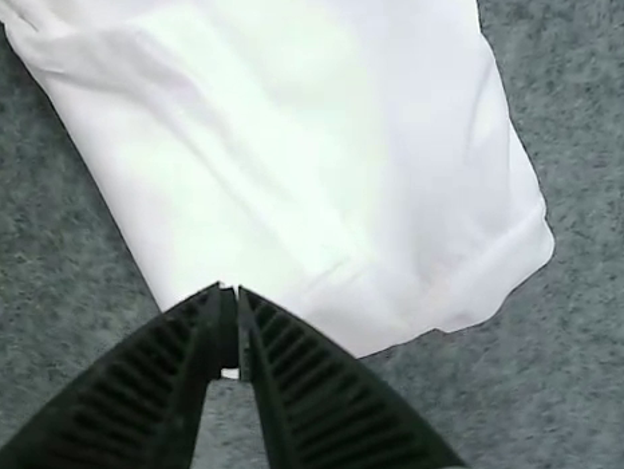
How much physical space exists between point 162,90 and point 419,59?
86 millimetres

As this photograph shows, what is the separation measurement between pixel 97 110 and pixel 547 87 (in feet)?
0.515

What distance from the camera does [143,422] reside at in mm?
90

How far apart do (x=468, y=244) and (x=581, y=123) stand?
6.3 cm

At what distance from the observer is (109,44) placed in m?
0.176

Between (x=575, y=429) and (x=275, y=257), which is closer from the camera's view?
(x=275, y=257)

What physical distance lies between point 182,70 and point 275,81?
3.1 cm

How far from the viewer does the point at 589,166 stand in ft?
0.782

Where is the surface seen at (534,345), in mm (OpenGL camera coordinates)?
(93, -46, -264)

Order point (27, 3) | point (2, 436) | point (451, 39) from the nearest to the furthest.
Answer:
point (27, 3) < point (451, 39) < point (2, 436)

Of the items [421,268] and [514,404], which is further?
[514,404]

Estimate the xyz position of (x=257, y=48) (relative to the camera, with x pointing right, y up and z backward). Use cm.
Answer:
(-1.7, 5.9, -19.3)

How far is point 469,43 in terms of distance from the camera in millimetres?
207

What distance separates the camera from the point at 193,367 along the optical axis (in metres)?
0.107

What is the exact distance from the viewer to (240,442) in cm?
25.4

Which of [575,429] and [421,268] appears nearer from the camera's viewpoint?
[421,268]

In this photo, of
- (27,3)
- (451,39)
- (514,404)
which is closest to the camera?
(27,3)

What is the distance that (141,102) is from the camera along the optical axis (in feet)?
0.607

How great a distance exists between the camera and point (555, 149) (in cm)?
23.3

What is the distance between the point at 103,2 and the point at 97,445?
0.137 metres

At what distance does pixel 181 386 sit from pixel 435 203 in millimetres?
137

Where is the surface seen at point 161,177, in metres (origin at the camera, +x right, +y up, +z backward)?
(-0.048, 0.018, -0.191)

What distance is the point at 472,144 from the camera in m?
0.214
